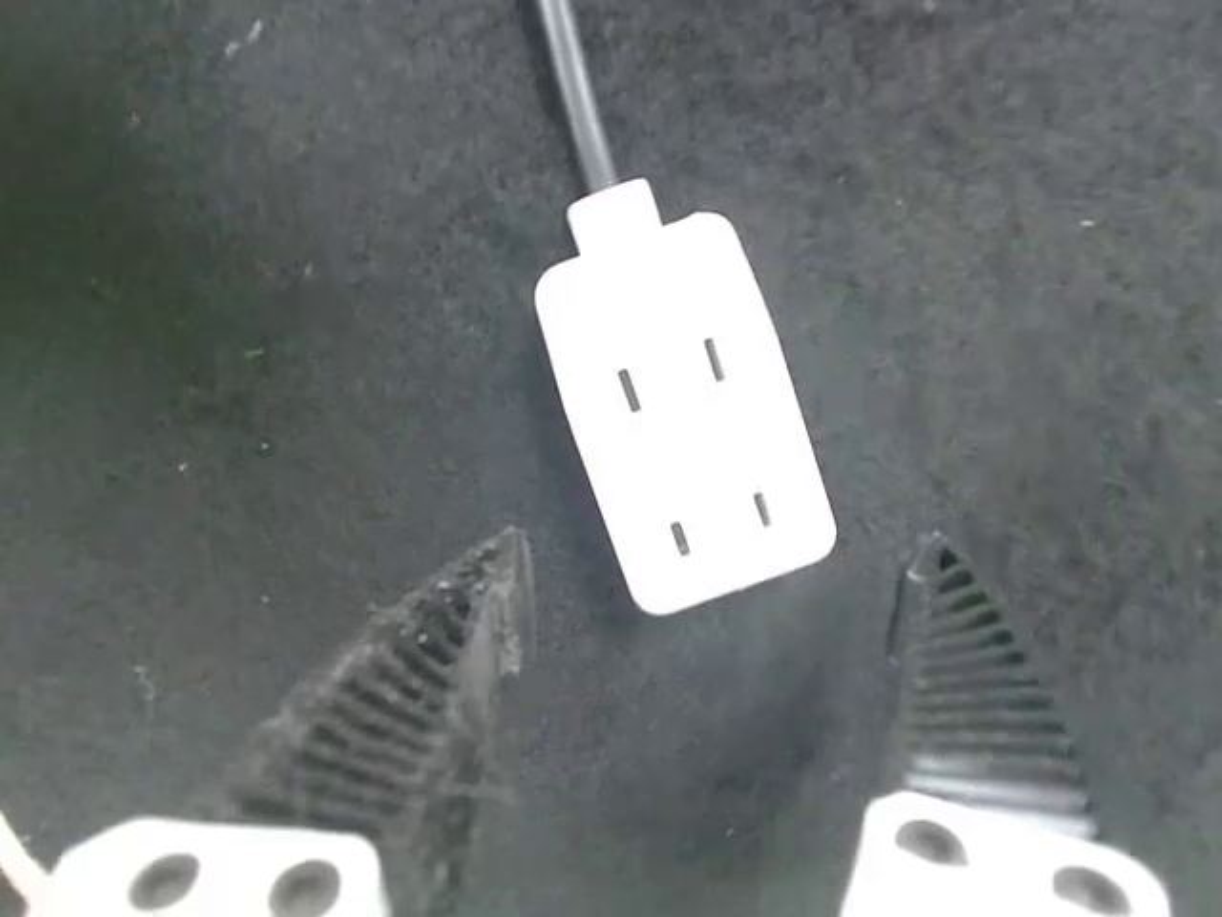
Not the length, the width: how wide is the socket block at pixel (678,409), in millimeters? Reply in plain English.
Measured across, the socket block at pixel (678,409) comes to 31 mm.

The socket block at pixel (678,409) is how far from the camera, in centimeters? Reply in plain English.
Looking through the camera, the socket block at pixel (678,409) is about 12.0 cm away.

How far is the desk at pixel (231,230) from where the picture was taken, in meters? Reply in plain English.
The distance from the camera to the desk at pixel (231,230) is 0.126 m.

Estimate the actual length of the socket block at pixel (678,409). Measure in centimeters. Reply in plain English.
Lengthwise, the socket block at pixel (678,409) comes in at around 5.9 cm.

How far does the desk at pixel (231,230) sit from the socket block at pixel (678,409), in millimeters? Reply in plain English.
The direct distance between the socket block at pixel (678,409) and the desk at pixel (231,230) works out to 70 mm.

